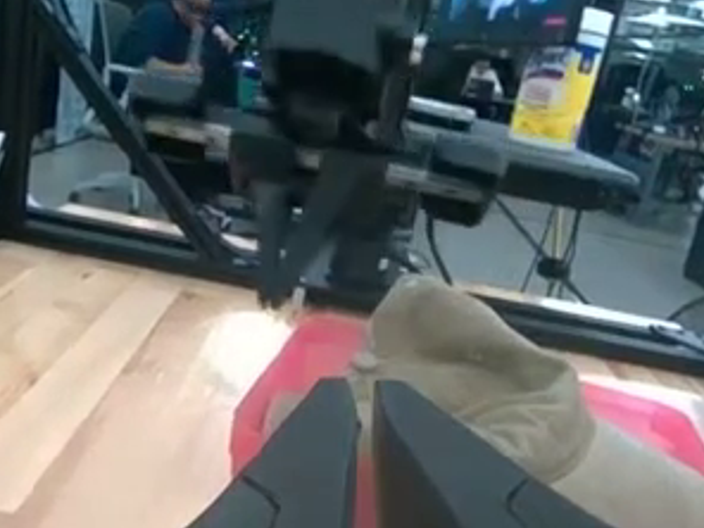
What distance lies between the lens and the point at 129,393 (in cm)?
51.4

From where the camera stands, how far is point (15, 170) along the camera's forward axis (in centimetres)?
74.4

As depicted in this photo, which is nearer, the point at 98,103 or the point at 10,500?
the point at 10,500

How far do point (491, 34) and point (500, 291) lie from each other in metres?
0.570

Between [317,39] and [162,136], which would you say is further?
[162,136]

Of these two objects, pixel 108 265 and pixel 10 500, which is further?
pixel 108 265

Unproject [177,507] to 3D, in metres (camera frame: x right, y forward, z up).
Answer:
(-0.095, 0.405, -0.131)

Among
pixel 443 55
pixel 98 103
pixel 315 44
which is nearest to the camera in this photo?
pixel 315 44

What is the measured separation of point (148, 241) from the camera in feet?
2.645

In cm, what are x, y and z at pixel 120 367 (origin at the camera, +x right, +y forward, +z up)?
(-16.9, 54.6, -7.5)

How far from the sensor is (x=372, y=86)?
1.098ft

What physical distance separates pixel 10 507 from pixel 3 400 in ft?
0.369

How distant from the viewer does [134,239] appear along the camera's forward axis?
80.5 centimetres

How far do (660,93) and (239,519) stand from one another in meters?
5.501

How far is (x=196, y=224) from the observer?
2.534 feet

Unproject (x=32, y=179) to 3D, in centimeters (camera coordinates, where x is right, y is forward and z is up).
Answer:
(-34.9, 81.4, 9.2)

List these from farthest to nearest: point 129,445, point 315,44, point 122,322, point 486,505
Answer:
1. point 122,322
2. point 129,445
3. point 315,44
4. point 486,505

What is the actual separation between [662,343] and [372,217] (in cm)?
54.0

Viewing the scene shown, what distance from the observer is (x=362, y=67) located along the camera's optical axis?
1.065 feet

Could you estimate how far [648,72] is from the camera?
16.733 feet

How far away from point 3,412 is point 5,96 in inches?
15.19

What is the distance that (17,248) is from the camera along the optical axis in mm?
745
